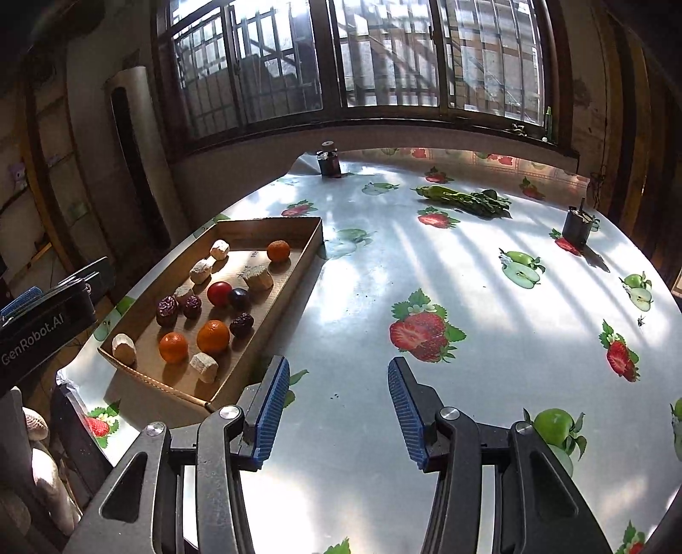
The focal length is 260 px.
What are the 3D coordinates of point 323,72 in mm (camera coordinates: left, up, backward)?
(74, 1245, -1074)

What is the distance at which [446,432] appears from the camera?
69 millimetres

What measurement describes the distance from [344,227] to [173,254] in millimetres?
294

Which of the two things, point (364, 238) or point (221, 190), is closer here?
point (364, 238)

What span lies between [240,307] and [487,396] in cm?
26.2

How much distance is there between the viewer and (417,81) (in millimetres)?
982

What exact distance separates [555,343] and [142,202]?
6.971 ft

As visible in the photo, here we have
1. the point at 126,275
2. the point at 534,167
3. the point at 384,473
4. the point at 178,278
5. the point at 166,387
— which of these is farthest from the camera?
the point at 126,275

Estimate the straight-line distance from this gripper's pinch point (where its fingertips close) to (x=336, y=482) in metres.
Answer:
0.09

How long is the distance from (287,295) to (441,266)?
0.19 metres

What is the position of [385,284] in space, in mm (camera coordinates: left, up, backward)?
(-56, 12, -298)

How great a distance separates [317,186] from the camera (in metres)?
0.60

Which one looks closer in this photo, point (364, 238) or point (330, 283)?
point (330, 283)

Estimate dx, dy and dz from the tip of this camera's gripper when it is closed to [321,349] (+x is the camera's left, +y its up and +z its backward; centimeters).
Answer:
(1.6, -1.4, -10.9)

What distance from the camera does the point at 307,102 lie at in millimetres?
1278

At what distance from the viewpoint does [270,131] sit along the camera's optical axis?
1.29m

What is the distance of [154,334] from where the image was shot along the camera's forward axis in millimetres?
271

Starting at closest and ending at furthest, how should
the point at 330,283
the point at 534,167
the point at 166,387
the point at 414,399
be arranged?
the point at 414,399, the point at 166,387, the point at 330,283, the point at 534,167

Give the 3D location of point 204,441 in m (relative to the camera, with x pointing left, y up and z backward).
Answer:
(0.039, -0.043, -0.060)

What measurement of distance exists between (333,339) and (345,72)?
4.934ft

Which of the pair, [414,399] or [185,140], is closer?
[414,399]

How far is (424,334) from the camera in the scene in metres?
0.24

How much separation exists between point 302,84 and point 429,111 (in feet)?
2.49

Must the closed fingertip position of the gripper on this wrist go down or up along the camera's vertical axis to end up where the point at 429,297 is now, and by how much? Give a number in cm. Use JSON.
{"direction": "up", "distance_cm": 3.3}

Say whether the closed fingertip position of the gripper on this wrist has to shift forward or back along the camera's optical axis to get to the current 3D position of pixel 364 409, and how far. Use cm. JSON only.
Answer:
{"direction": "forward", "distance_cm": 5.9}

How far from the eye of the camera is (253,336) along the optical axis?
0.21 metres

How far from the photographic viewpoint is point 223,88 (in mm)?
1297
